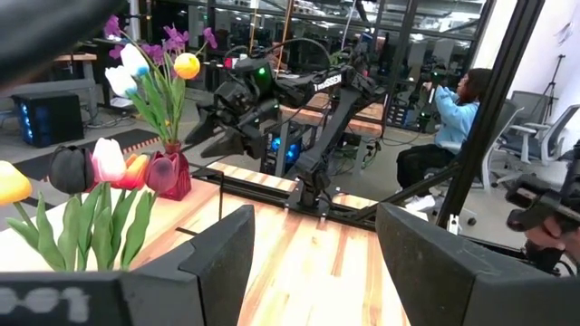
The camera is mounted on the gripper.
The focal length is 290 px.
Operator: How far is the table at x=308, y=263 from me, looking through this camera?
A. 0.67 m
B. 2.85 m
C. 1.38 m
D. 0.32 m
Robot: A
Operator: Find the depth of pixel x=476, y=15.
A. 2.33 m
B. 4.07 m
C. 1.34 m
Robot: B
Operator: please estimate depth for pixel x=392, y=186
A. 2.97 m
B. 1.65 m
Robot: A
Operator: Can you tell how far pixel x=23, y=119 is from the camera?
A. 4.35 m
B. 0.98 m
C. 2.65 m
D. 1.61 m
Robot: C
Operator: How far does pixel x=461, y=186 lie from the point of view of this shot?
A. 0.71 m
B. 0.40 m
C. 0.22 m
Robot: A
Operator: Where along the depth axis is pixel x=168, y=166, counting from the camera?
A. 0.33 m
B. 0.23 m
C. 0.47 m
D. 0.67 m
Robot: A
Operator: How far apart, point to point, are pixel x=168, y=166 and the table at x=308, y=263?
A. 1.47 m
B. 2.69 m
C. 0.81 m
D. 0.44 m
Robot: D
